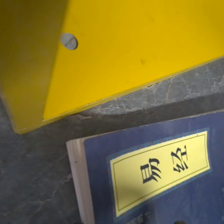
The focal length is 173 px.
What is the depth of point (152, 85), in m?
0.144
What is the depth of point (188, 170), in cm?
13.1
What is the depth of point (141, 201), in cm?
10.7
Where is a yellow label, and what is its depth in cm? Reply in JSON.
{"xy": [169, 185], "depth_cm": 12.0}
